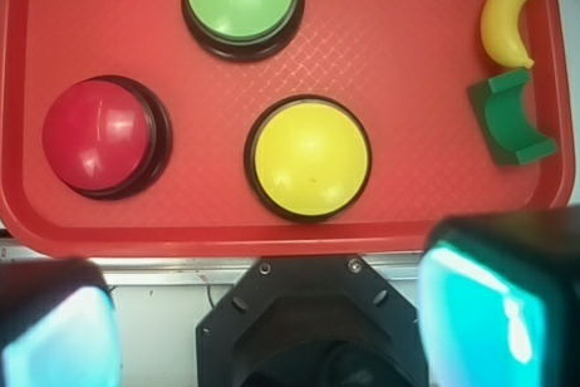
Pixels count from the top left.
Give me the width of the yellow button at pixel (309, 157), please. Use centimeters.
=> 7.9 cm.
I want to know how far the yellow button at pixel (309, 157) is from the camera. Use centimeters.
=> 25.5 cm.
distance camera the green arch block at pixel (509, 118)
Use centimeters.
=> 28.1 cm.
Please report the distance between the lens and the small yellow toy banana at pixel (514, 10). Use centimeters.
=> 27.7 cm.
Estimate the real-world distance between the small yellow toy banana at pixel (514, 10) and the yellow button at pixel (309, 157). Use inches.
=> 6.9 in.
